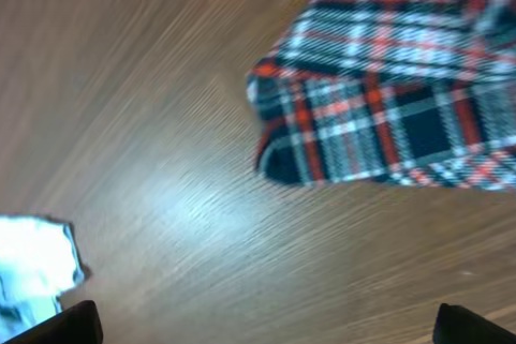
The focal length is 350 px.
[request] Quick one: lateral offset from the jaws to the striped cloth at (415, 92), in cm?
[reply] Right 6.5 centimeters.
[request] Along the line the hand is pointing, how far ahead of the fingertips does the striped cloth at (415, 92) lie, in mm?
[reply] ~96 millimeters.
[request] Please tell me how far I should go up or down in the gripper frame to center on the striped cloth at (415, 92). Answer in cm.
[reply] Up 4.6 centimeters.
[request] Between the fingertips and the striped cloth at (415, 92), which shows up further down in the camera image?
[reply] The fingertips.
